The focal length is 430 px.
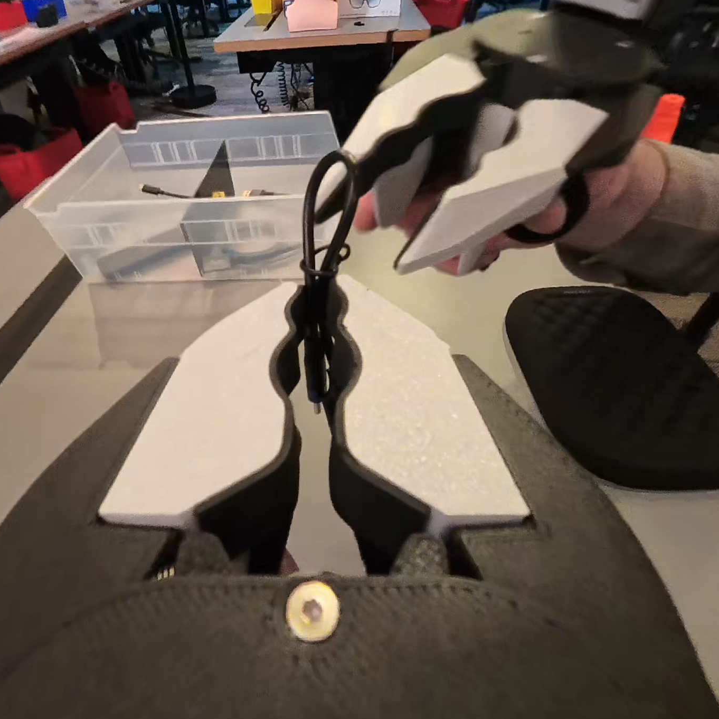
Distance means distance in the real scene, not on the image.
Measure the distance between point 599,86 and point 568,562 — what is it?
0.173 m

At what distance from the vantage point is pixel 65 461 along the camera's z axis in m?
0.068

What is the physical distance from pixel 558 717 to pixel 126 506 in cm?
5.8

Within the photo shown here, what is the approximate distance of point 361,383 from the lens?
3.46 inches

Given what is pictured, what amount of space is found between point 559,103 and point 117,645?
0.641 feet

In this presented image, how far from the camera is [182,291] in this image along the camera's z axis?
16.74 inches

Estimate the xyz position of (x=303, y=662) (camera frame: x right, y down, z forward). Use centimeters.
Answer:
(-0.7, 3.1, 4.8)

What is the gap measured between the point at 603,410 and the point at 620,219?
0.424 ft

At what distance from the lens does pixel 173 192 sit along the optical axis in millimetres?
544

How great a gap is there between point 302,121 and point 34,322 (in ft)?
1.234

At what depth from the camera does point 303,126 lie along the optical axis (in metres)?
0.494

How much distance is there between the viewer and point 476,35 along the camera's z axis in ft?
0.572

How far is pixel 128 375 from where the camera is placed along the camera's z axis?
0.353 metres

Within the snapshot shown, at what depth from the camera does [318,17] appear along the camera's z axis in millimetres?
1357

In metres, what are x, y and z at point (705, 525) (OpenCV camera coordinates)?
(0.202, 0.094, 0.290)

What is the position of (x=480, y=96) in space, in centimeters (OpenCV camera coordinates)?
(4.6, -10.5, 16.4)

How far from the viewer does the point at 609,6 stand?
0.175 metres
